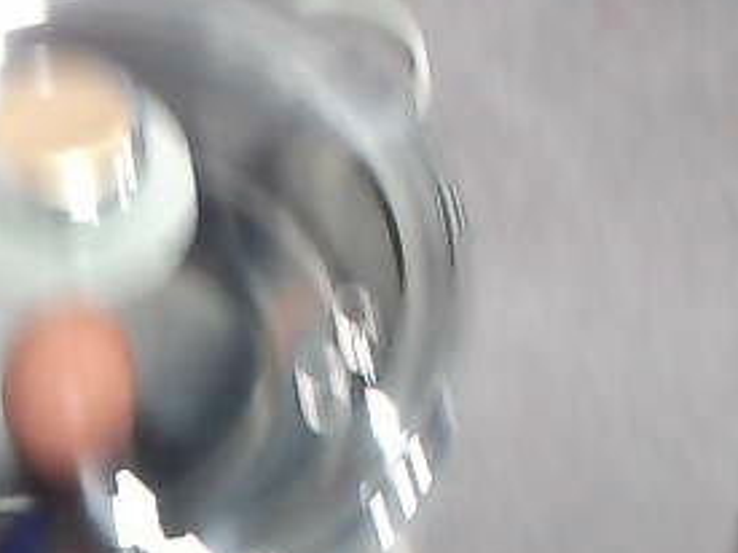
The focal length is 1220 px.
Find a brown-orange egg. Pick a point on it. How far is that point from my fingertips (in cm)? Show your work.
Where the fingertips would meet: pixel (397, 534), depth ≈ 13.3 cm
Brown-orange egg: pixel (71, 361), depth ≈ 41.6 cm
Forward = object depth - fingertip depth = 41.6 - 13.3 = 28.3 cm
Right of the fingertips ≈ -11.2 cm
Down from the fingertips ≈ -0.2 cm
Total distance = √(forward² + right² + down²) = √(28.3² + (-11.2)² + (-0.2)²) = 30.4 cm
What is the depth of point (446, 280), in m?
0.39
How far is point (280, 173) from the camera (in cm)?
45.3
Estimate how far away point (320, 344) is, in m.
0.45
